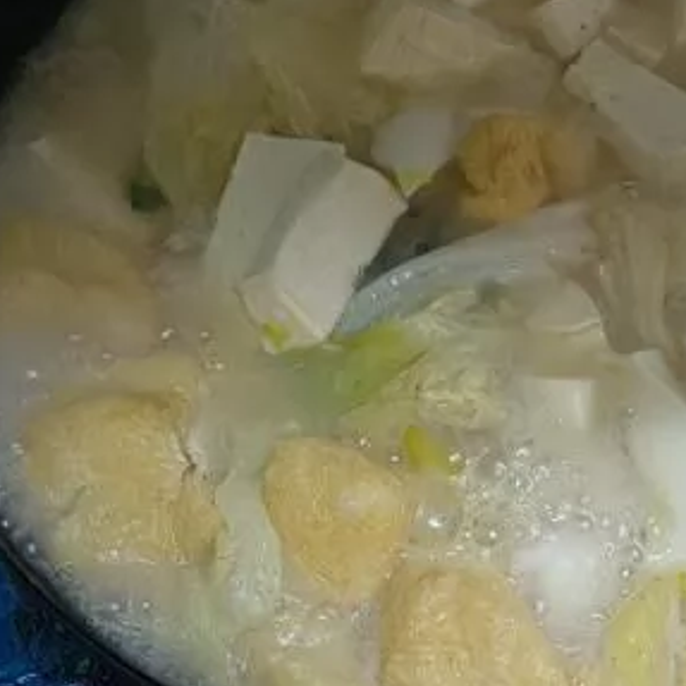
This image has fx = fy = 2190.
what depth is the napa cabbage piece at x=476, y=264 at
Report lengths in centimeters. 56.4 cm
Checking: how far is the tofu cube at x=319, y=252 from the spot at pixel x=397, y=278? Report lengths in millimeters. 26 mm
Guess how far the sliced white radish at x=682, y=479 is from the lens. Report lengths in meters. 0.542 m
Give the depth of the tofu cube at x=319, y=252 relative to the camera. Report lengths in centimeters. 54.5 cm
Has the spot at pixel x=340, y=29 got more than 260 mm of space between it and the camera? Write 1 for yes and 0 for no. 1
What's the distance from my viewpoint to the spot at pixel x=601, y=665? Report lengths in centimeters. 53.9 cm
